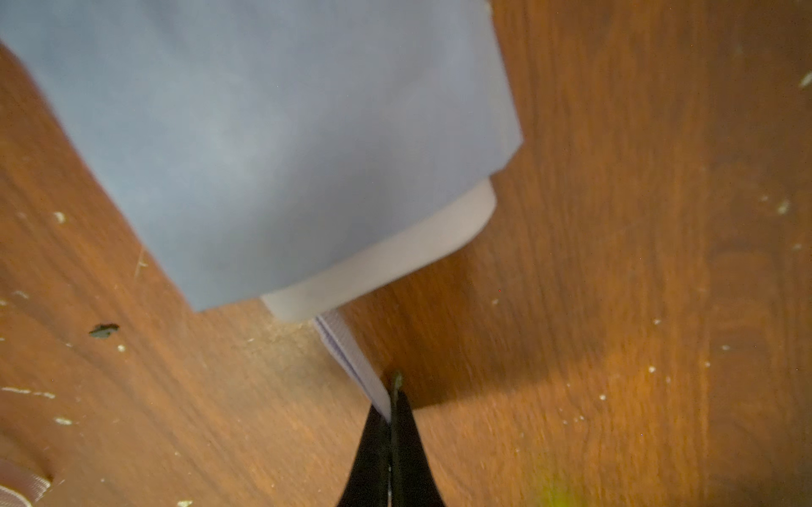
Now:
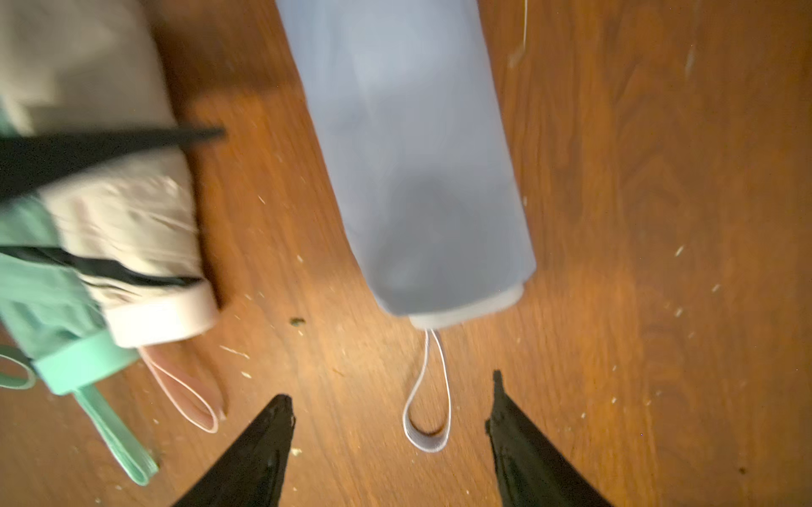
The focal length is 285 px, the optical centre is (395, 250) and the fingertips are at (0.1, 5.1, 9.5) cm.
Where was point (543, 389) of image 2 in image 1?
[540, 370]
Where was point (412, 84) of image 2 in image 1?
out of view
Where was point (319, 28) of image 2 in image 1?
out of view
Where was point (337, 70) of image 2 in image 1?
out of view
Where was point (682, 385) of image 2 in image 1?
[766, 330]
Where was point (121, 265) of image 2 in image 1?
out of view
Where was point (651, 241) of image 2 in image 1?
[752, 68]
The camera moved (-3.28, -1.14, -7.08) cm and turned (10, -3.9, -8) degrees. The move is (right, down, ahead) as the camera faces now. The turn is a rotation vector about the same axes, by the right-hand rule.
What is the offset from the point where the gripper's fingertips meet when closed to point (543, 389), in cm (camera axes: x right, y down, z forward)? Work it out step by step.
Same point in image 1: (540, 370)
Lens distortion: small
Corrected for the turn = (540, 370) rotated by (-10, 3.9, 8) degrees = (558, 464)
Disparity in y = 464 − 389 = 75 px
Pixels from centre = 464 − 250 = 214 px
Depth = (focal length × move down − pixels from centre × move ahead) / disparity = (285 × (-1.14) − 214 × (-7.08)) / 75 = (-324.9 − (-1515.12)) / 75 = 1190.22 / 75 = 15.9 cm
Right of the camera ≈ 8.2 cm
Down from the camera ≈ 7.3 cm
From the fingertips = (right, down, depth) − fingertips = (8.2, 7.3, 15.9) − (0.1, 5.1, 9.5) = (8.1, 2.2, 6.4) cm
If I closed now, would that point be between the fingertips? no
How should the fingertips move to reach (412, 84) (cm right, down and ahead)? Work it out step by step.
Same point in image 1: out of view, so can't triangulate
Estimated depth ≈ 12.4 cm
Right of the camera ≈ 0.8 cm
Down from the camera ≈ -6.7 cm
From the fingertips = (right, down, depth) − fingertips = (0.8, -6.7, 12.4) − (0.1, 5.1, 9.5) = (0.7, -11.8, 2.9) cm
If I closed now, would that point be between the fingertips? no
